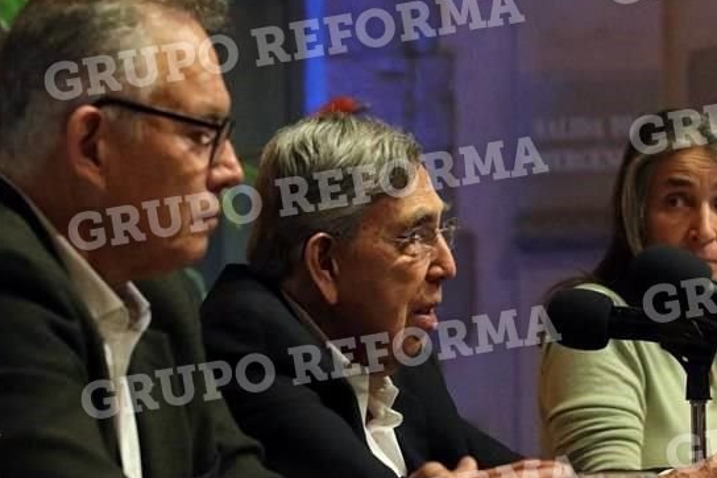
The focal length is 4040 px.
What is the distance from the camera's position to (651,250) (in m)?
4.68

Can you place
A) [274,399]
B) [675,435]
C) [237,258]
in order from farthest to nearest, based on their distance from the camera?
[237,258] → [675,435] → [274,399]

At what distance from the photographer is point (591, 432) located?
6.79 m

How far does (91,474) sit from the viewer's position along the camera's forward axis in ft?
11.9

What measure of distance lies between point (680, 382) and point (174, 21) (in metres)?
3.01

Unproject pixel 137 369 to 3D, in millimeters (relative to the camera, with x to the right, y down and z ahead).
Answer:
(-238, 141, 4351)

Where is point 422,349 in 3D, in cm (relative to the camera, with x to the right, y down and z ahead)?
(9, 16, 595)

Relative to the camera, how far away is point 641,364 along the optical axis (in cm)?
705

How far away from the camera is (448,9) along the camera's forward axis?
11.1 meters

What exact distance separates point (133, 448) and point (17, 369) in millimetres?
513

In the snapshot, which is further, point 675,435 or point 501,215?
point 501,215

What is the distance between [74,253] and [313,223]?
1.69 metres

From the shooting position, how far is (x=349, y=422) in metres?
5.62

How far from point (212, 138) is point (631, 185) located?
3.20 meters

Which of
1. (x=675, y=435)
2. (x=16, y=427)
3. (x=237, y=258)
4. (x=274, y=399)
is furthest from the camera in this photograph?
(x=237, y=258)

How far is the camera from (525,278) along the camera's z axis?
37.0ft

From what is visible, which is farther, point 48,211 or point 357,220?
point 357,220

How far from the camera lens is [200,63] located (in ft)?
14.4

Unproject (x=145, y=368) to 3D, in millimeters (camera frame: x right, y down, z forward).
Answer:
(-230, 140, 4370)

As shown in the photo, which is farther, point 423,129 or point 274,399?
point 423,129

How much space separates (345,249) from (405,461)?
0.33 m

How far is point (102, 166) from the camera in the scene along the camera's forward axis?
4.25 meters

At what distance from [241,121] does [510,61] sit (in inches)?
36.4
